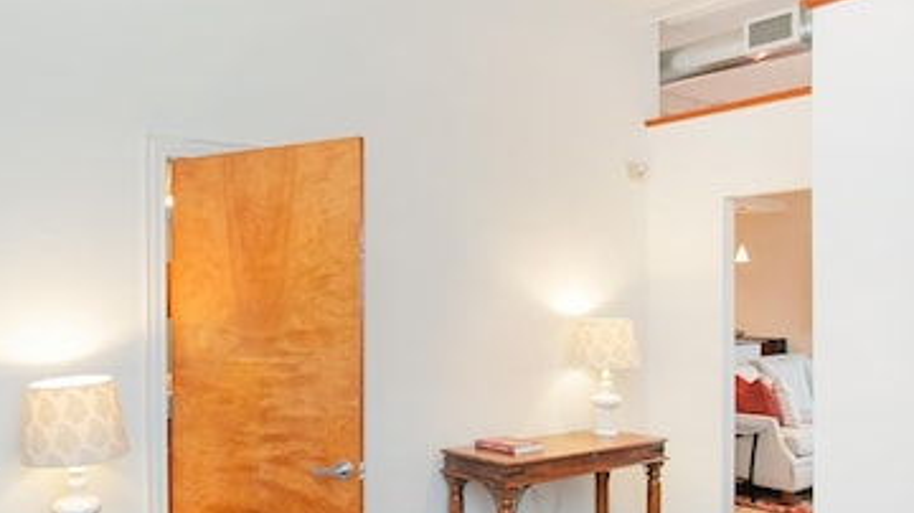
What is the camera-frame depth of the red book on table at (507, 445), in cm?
398.1
